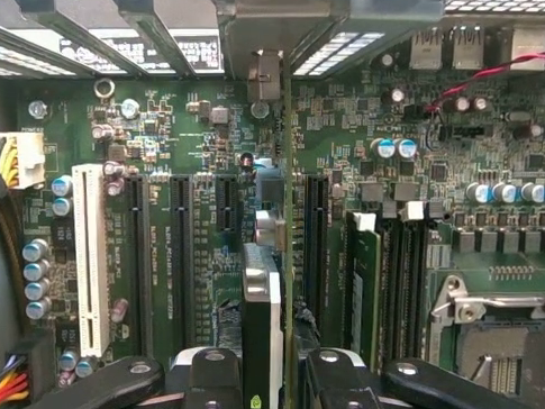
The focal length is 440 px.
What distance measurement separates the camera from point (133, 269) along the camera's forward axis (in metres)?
0.204

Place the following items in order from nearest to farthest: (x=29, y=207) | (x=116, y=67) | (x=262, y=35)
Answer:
(x=262, y=35) → (x=116, y=67) → (x=29, y=207)

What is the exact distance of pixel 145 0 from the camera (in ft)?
0.286

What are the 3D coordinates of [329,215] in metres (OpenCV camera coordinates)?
(0.026, 0.005, 0.209)

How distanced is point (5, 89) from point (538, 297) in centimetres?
26.6

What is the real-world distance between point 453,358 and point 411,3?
7.35 inches

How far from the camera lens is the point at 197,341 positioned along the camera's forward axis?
21.3 cm

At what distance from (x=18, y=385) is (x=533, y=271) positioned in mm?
239

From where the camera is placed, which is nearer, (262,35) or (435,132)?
(262,35)

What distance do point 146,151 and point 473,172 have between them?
0.498ft

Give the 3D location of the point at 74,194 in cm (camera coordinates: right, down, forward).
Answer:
(-8.6, -0.4, 18.6)

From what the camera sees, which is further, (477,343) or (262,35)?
(477,343)

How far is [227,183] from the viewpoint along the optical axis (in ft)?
0.654

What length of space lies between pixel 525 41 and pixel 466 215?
0.079m

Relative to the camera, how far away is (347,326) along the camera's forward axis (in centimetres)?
21.4

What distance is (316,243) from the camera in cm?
20.8

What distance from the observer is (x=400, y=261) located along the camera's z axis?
213mm

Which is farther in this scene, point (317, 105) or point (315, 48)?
point (317, 105)

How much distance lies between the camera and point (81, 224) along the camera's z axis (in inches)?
7.42

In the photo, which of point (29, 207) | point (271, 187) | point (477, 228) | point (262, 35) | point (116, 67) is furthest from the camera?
point (477, 228)

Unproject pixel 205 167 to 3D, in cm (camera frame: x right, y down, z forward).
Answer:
(-3.1, -1.7, 20.1)

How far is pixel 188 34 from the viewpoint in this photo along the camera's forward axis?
7.59 inches

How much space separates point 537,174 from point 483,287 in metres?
0.059
